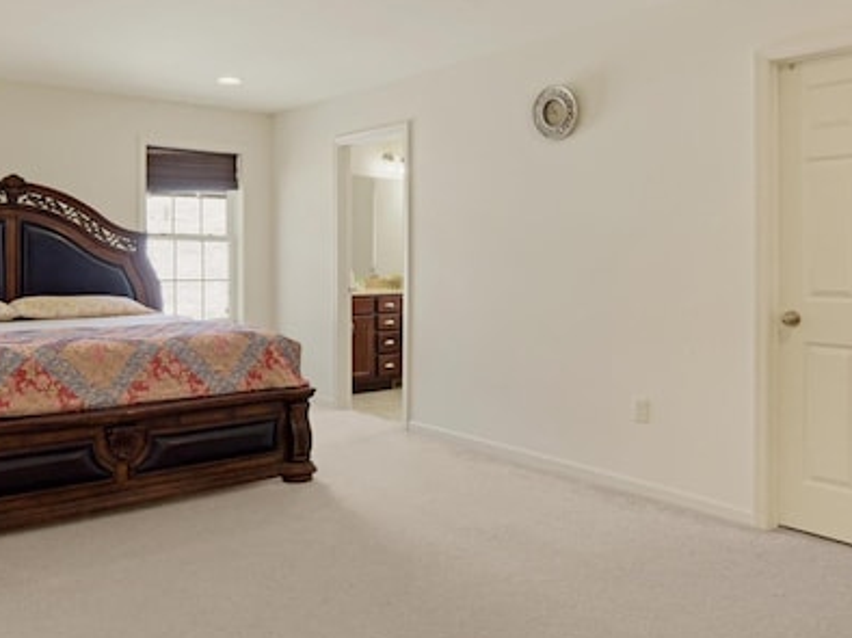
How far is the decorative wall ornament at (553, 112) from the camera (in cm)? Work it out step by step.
Opposite edges: (556, 84), (556, 140)
Physical span ≈ 30.5 cm
Apparent span = 140 - 84 = 56 px
Focal length ≈ 770 px
Distance from the camera = focal length × physical span / apparent span = 770 × 30.5 / 56 = 419.4 cm
